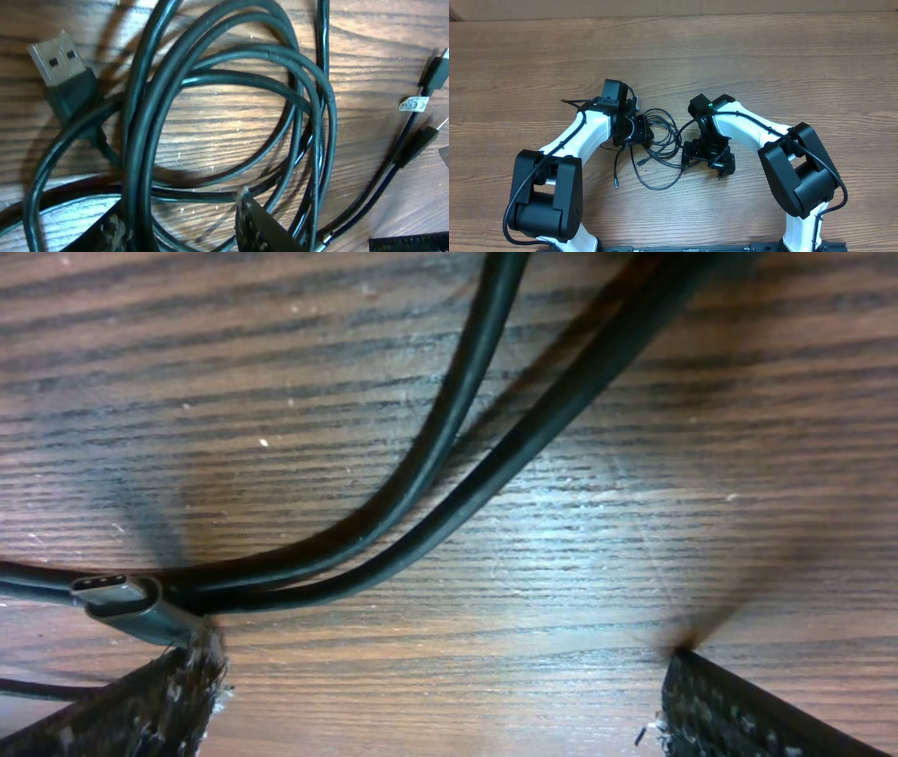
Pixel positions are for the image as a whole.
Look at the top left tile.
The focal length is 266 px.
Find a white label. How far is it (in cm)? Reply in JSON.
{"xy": [414, 104], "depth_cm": 17.9}
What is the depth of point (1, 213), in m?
0.091
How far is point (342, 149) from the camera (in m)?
0.168
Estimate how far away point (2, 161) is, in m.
0.086
